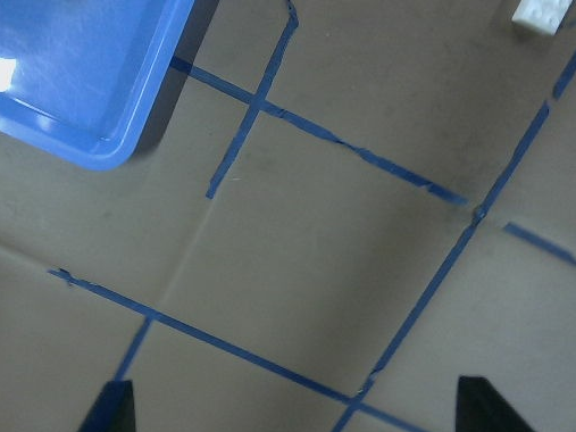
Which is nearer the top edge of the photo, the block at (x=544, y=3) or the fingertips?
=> the block at (x=544, y=3)
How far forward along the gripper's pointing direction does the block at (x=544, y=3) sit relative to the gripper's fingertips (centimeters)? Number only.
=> 28.8
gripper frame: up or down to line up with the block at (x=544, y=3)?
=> up
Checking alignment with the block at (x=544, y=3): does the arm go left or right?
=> right
